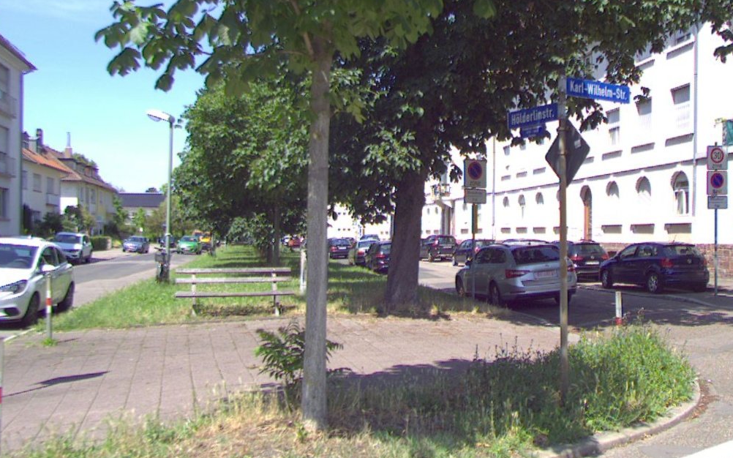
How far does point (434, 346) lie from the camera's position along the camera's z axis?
974 centimetres

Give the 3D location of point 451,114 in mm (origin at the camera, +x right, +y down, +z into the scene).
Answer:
(1578, -2030, 13341)

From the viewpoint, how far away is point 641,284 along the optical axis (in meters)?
22.8

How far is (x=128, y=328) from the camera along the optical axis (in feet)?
37.9

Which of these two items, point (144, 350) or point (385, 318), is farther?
point (385, 318)

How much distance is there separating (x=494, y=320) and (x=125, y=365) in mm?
6479

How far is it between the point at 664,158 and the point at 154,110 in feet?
58.6

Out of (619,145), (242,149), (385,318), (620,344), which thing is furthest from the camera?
(619,145)

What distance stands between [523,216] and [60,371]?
34752mm

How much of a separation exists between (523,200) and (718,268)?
58.6ft

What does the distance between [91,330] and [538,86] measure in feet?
29.3

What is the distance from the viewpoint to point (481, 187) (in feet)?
51.2

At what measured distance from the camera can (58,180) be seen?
6929cm

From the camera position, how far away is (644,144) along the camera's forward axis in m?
27.7

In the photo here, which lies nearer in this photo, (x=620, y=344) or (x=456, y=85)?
(x=620, y=344)

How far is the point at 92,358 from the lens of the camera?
9044 millimetres

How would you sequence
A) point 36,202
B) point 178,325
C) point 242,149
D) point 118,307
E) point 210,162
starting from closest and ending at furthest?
point 178,325
point 118,307
point 242,149
point 210,162
point 36,202

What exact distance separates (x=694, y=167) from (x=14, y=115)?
37.3 metres

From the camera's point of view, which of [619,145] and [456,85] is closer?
[456,85]

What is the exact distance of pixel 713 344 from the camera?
34.3 ft

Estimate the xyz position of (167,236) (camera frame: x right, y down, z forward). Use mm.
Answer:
(-5220, 194, 19620)

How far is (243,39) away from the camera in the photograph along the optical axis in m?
3.83

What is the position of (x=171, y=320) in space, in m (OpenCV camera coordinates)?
(-3.14, 1.42, 11.99)
